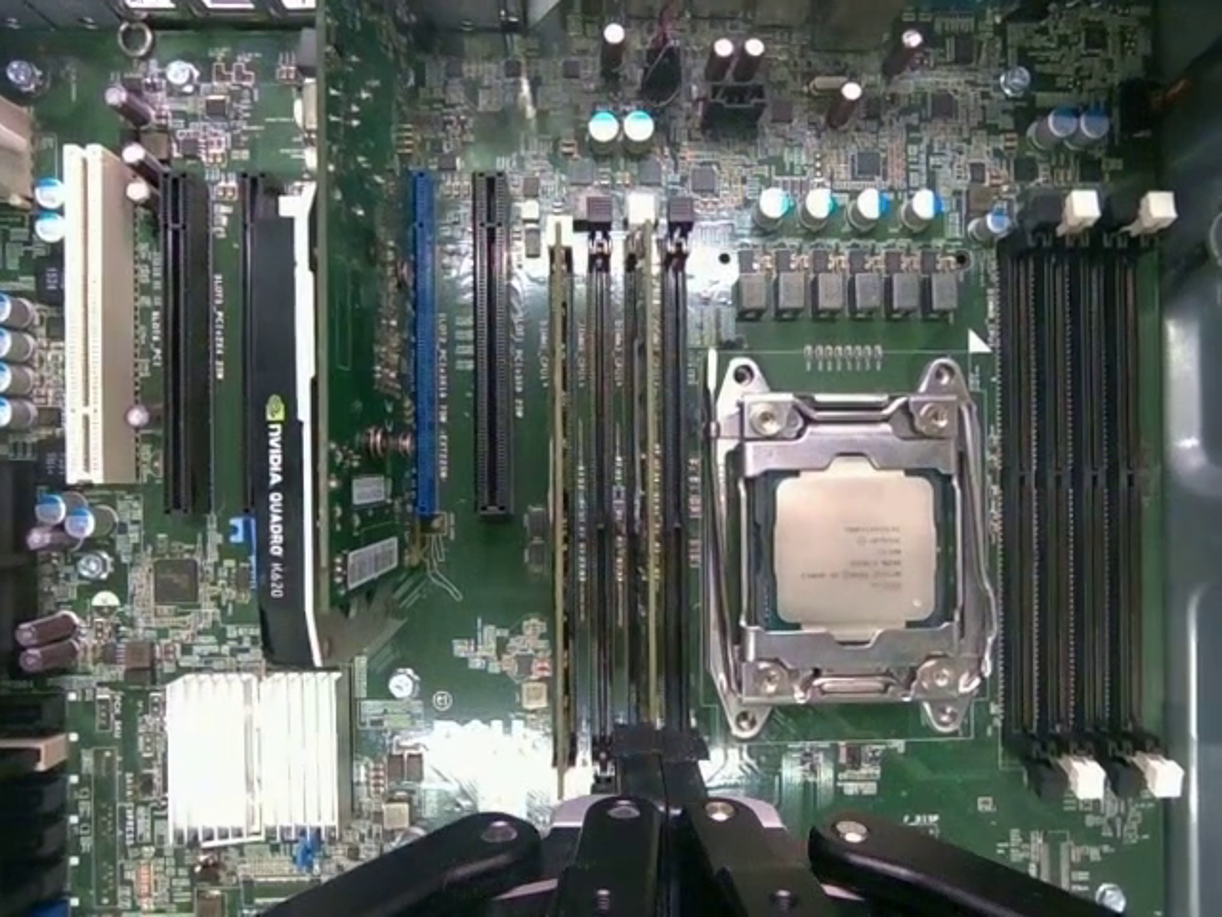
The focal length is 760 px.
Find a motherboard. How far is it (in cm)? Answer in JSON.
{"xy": [478, 650], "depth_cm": 20.5}
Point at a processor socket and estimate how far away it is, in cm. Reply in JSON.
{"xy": [852, 543], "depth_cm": 20.1}
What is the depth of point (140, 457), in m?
0.202
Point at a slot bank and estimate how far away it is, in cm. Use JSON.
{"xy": [1068, 497], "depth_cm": 20.6}
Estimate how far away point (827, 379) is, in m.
0.208
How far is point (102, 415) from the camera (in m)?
0.189
